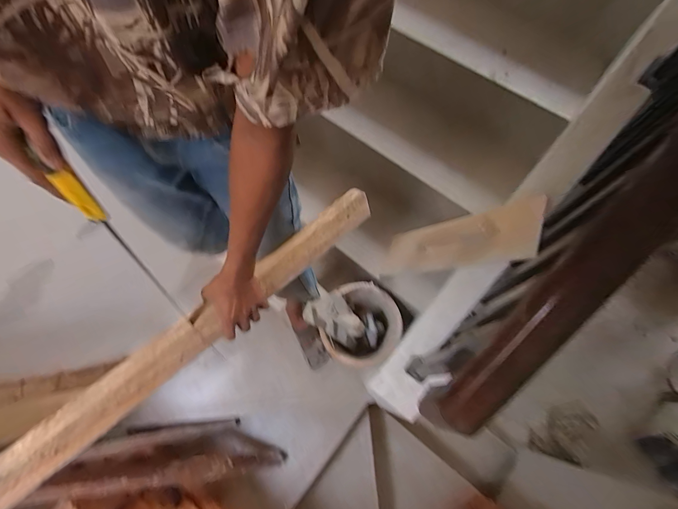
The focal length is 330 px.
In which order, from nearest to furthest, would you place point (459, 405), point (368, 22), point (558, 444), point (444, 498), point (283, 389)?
point (368, 22) < point (459, 405) < point (283, 389) < point (444, 498) < point (558, 444)

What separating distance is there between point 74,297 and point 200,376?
0.55 m

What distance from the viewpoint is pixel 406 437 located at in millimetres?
1724

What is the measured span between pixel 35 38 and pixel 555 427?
8.606ft

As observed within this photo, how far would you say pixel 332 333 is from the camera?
38.17 inches

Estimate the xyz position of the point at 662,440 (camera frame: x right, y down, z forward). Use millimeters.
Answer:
(1887, 1084, 1944)

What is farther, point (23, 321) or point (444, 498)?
point (444, 498)

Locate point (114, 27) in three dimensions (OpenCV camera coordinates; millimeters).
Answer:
(-150, -151, 222)

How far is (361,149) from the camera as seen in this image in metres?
1.10

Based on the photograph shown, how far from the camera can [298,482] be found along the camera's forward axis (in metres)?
1.31

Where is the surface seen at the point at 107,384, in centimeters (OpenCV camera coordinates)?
(-35.8, 20.0, 51.4)

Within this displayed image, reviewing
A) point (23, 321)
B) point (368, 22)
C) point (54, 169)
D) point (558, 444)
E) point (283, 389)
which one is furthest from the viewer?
point (558, 444)

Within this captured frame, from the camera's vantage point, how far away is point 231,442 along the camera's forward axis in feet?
4.44

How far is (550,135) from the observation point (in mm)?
914

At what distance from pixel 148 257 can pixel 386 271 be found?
0.76 meters

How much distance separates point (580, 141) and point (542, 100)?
0.17m

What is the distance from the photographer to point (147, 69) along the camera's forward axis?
0.28 m

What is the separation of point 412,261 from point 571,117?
541mm

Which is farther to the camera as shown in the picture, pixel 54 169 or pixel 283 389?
pixel 283 389

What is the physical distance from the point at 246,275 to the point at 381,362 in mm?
660

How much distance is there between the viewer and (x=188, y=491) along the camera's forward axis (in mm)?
1223

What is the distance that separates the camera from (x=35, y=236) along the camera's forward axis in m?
0.86

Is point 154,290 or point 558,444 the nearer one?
point 154,290
